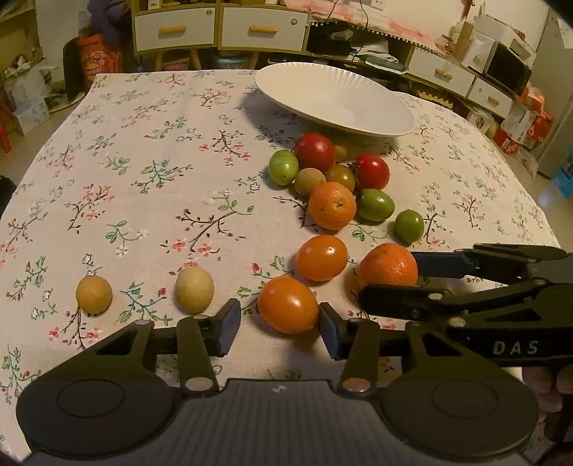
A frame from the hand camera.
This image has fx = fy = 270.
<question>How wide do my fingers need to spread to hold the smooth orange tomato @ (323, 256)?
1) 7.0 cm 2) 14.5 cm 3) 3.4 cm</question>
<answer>3</answer>
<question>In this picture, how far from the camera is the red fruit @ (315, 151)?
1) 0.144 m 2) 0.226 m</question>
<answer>2</answer>
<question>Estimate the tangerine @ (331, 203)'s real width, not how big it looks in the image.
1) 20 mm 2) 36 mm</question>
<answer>2</answer>
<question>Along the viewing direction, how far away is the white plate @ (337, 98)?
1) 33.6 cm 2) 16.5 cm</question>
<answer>1</answer>
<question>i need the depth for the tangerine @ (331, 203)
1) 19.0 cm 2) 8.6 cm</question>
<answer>1</answer>
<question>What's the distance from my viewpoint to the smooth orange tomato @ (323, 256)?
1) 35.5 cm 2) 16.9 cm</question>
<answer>2</answer>
